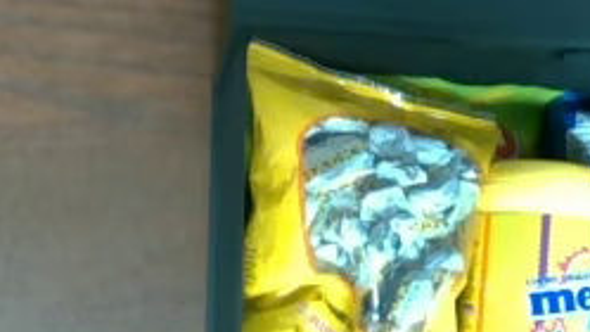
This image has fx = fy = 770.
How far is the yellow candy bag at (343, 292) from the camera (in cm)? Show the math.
Real size ≈ 7.2 cm
Edge pixels: (244, 289), (455, 296)
Size in pixels = √((455 - 244)² + (296 - 289)²) = 211 px
Distance from the camera = focal length × real size / size in pixels = 770 × 7.2 / 211 = 26.3 cm
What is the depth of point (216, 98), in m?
0.31
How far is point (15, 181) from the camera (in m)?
0.30
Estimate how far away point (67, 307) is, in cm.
29.8
